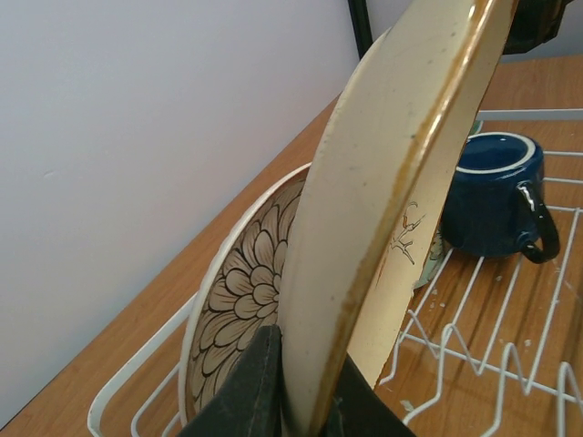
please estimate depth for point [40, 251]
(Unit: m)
approx. 0.410 meters
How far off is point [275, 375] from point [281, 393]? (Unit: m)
approx. 0.005 meters
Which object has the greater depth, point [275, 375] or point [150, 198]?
point [150, 198]
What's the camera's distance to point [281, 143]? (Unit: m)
approx. 0.701 meters
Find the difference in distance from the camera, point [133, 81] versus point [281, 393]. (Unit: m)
approx. 0.390 meters
